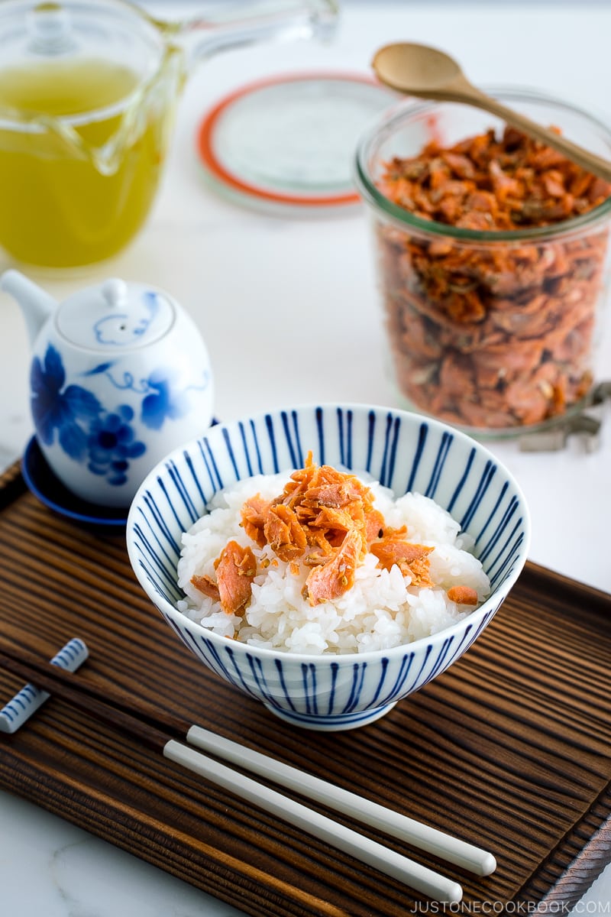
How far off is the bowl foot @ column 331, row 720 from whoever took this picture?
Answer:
18.9in
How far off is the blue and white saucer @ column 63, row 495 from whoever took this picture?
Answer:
22.7in
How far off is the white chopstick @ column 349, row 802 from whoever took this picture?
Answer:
17.9in
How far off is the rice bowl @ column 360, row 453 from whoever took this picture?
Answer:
20.6in
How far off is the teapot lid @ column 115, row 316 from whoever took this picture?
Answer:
21.6in
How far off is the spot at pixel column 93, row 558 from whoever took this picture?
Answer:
21.8in
